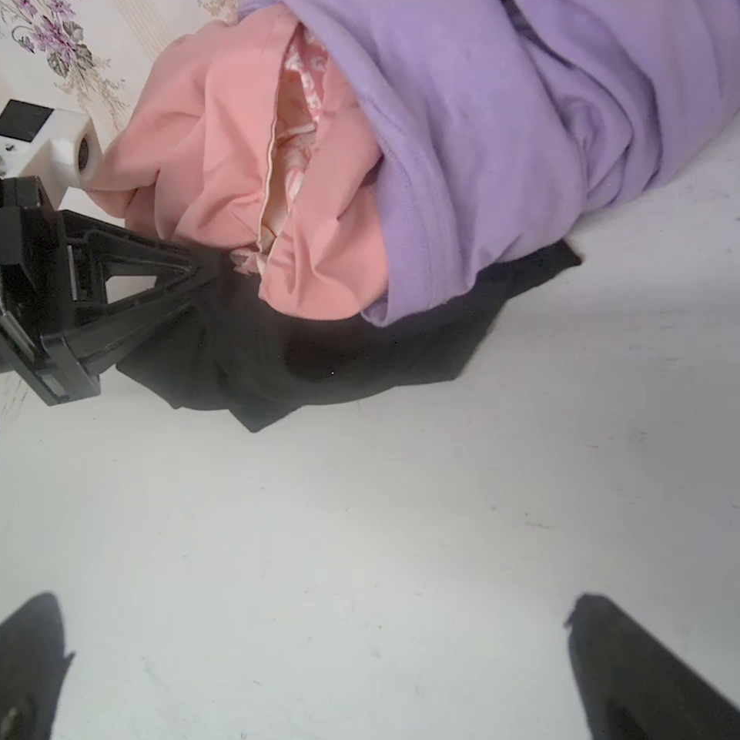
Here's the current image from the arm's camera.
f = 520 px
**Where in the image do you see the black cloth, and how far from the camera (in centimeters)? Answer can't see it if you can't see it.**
(330, 354), 24.1 cm

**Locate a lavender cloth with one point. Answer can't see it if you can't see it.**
(562, 65)

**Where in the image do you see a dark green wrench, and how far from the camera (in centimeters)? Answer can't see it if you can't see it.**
can't see it

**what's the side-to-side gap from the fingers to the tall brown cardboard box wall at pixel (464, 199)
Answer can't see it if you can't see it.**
can't see it

